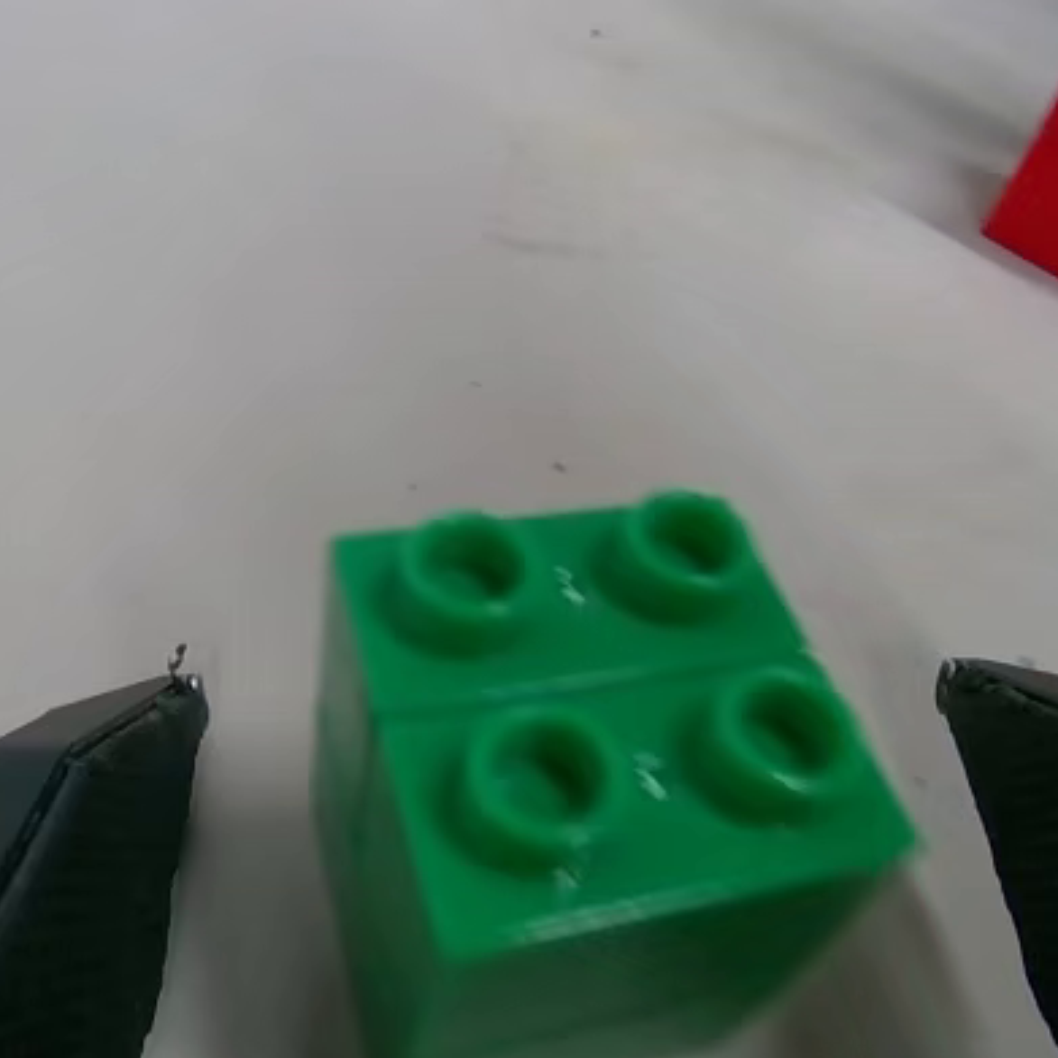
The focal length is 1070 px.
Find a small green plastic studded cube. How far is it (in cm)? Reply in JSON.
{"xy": [604, 805], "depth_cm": 6.9}
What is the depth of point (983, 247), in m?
0.20
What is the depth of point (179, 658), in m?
0.11
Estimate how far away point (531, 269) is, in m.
0.18
